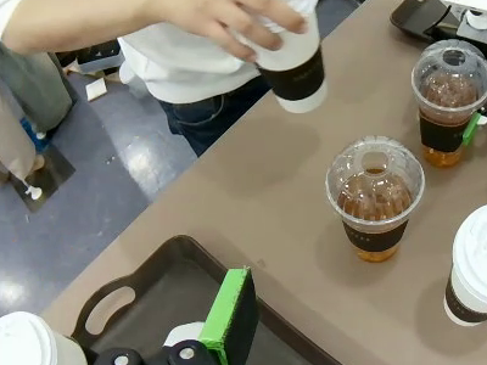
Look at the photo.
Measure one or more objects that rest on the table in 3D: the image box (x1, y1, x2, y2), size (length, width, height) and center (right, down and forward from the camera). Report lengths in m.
- clear plastic cup: [325, 136, 425, 263], [0.088, 0.076, 0.158], [0.139, 0.036, 0.450] m

